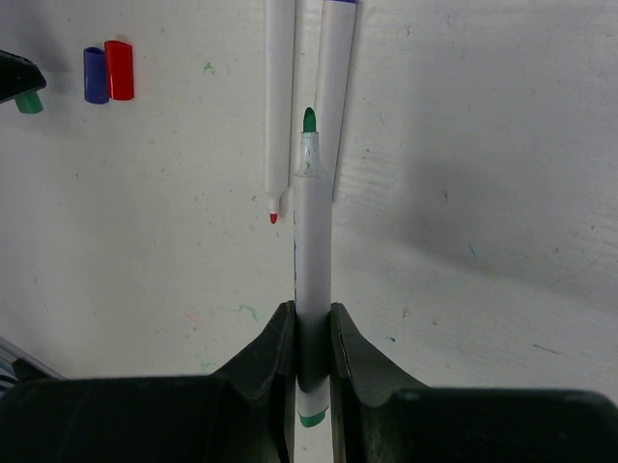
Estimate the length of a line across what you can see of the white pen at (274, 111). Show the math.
Real span ≈ 1.2 cm
Edge pixels: (265, 111), (291, 111)
Span in the image = 291 - 265 = 26 px
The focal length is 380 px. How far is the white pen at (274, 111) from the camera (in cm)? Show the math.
Distance from the camera = focal length * real span / span in the image = 380 * 1.2 / 26 = 17.5 cm
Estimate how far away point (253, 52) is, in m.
0.175
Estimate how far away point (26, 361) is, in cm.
49.1
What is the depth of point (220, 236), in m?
0.234
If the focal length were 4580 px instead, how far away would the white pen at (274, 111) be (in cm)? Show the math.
Distance from the camera = focal length * real span / span in the image = 4580 * 1.2 / 26 = 211.4 cm
